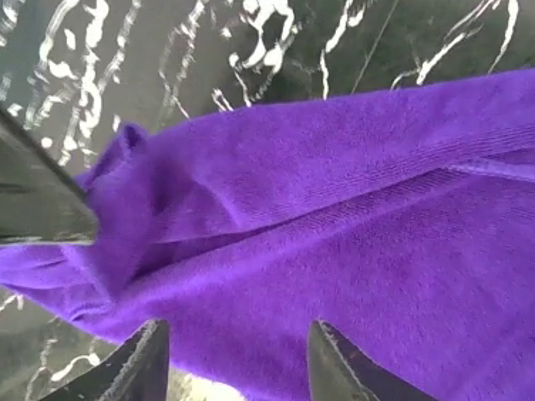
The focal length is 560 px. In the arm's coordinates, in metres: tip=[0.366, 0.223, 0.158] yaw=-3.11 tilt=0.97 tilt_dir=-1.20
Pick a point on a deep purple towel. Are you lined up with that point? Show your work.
Deep purple towel: pixel (488, 229)
Spot straight below the gripper: (364, 305)
Offset right in the image ≈ 0.057 m
Offset up in the image ≈ 0.035 m
Image right, in the arm's axes = (cos(yaw), sin(yaw)) = (cos(-3.11), sin(-3.11)) = (-1.000, -0.032)
Image up, in the arm's axes = (-sin(yaw), cos(yaw)) = (0.032, -1.000)
Move = offset right * image right + offset up * image up = 0.057 * (-1.000, -0.032) + 0.035 * (0.032, -1.000) = (-0.056, -0.037) m
Target = tip + move = (0.366, 0.223) + (-0.056, -0.037) = (0.310, 0.186) m
Distance to move = sqrt((-0.056)^2 + (-0.037)^2) = 0.067 m
Lined up (within 0.02 m)? 0.067 >= 0.02, so no
